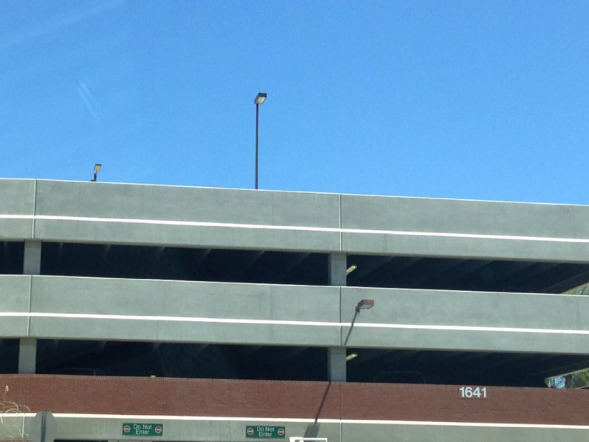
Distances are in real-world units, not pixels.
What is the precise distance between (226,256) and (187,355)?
3.98 meters

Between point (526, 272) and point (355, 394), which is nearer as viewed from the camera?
point (355, 394)

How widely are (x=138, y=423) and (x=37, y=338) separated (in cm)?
425

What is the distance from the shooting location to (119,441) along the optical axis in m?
34.1

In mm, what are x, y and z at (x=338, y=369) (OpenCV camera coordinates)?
(1464, 4954, 35837)

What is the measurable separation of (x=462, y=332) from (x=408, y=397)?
114 inches

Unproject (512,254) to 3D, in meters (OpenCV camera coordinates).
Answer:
(7.64, 1.18, 37.76)

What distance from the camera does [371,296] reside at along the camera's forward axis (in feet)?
118

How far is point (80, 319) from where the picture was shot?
34.0 metres

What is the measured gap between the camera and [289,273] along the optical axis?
4262 centimetres

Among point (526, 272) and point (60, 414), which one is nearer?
point (60, 414)

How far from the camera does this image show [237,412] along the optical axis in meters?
35.0

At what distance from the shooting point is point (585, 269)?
4097 centimetres

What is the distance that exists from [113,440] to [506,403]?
1332 centimetres

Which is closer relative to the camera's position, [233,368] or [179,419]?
[179,419]

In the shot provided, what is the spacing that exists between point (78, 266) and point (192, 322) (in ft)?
25.0

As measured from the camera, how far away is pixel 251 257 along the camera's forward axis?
3894 centimetres

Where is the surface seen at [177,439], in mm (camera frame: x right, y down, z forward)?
(-3771, 7031, 34255)

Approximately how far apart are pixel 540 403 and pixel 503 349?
92.7 inches

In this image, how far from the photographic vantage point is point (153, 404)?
34319mm

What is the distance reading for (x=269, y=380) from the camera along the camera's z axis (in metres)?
37.1
